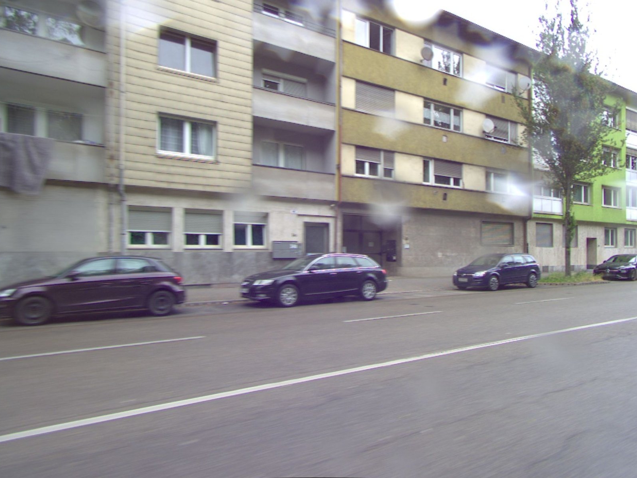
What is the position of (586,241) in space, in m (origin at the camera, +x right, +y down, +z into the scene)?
(19.90, 0.18, 28.88)

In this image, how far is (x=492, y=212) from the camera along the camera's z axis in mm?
23028

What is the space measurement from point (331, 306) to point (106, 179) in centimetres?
873

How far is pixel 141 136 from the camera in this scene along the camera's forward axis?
13.2 m

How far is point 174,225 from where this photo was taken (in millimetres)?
14058

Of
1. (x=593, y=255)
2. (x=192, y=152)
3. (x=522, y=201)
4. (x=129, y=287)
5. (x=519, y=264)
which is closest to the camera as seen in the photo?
(x=129, y=287)

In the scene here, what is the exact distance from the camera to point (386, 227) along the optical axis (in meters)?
20.5

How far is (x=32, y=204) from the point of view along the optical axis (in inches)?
470

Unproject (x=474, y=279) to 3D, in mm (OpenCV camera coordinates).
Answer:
(6251, 1545, 15614)

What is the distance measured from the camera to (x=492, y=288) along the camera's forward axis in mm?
14511

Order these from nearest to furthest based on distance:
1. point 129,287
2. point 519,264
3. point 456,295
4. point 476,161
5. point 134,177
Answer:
point 129,287 → point 456,295 → point 134,177 → point 519,264 → point 476,161

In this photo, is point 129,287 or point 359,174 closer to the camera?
point 129,287

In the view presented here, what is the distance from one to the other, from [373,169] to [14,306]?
577 inches

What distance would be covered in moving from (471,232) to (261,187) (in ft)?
42.2

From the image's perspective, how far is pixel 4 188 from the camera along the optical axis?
11673 mm

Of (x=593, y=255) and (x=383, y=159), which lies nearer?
(x=383, y=159)

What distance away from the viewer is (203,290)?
12.5m

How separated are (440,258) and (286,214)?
930cm

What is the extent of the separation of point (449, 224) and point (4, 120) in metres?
19.9

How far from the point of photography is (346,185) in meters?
17.6

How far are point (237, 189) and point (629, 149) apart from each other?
32.0 meters

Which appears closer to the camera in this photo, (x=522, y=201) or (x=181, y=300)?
(x=181, y=300)

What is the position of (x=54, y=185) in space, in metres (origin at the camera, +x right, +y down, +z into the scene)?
(-8.18, -1.60, 12.24)
